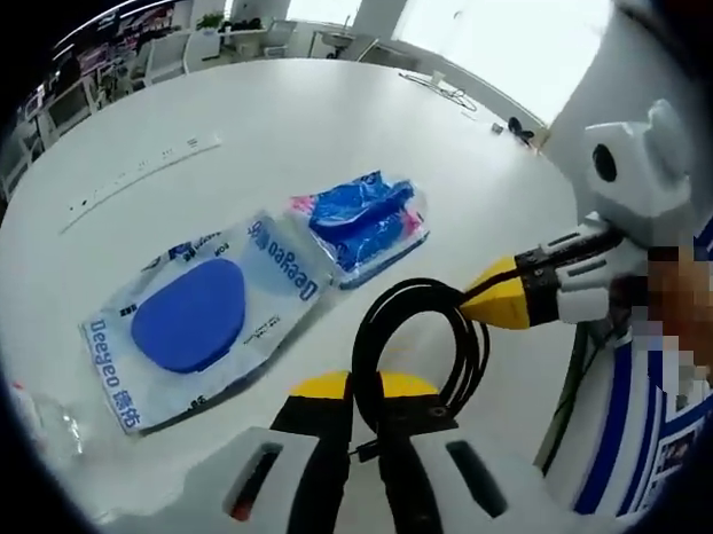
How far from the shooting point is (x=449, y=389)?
14.5 cm

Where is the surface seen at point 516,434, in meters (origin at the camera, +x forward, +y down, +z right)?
(0.163, 0.177, 0.165)

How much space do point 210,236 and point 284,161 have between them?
0.489 ft

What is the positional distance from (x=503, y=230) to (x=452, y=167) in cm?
15.3

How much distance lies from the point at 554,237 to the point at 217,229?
2.007 ft

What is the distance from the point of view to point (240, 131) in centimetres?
29.9

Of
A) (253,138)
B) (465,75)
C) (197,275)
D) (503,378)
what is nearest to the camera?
(197,275)

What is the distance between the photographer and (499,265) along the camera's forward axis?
0.486 feet

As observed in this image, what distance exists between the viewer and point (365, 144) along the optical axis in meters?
0.353

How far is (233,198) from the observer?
0.748ft

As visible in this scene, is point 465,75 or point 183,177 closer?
point 183,177

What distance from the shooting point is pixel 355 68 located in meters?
0.733

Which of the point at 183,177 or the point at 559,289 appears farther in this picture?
the point at 183,177

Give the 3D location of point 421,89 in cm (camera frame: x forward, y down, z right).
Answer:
(77.3, -73.1, 26.1)

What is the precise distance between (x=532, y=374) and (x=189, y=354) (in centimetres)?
34.0

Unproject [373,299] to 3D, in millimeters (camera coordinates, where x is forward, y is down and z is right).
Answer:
(210, 29, 15)

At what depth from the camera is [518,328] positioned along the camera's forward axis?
113mm

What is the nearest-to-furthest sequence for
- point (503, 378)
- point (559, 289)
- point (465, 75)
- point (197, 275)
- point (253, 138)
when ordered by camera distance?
point (559, 289) < point (197, 275) < point (503, 378) < point (253, 138) < point (465, 75)

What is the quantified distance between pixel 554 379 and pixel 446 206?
29.0 cm

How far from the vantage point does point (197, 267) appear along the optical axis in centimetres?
16.8

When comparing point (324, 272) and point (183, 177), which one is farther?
point (183, 177)

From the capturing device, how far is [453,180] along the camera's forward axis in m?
0.370

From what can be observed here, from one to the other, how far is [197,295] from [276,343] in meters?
0.075
